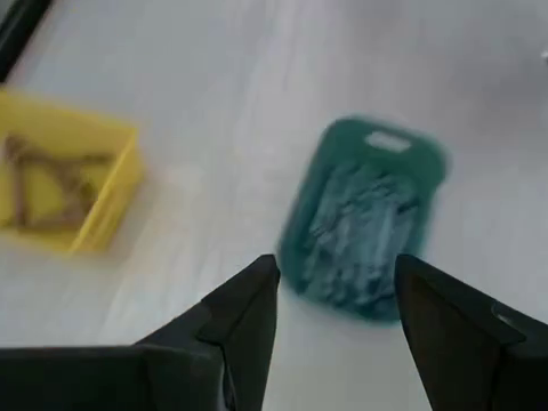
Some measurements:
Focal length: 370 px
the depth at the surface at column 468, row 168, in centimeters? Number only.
34.3

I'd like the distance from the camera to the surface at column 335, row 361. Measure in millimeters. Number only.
279

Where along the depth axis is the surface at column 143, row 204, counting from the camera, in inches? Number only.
13.6

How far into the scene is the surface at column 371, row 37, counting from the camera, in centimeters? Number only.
42.0

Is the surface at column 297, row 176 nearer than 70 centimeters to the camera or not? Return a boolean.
True

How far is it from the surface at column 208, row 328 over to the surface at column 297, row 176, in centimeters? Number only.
29.1

